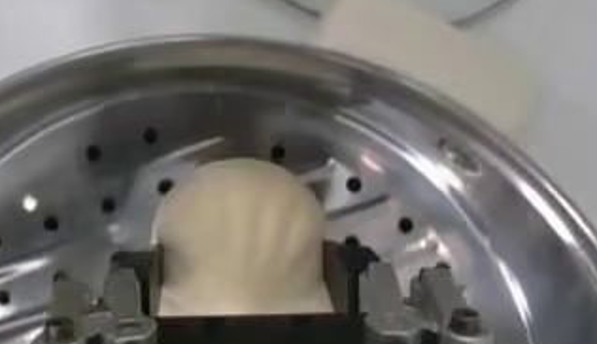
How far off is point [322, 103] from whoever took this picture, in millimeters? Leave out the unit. 232
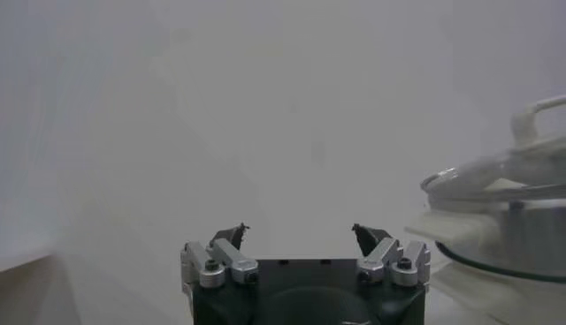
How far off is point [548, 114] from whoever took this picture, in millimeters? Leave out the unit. 706
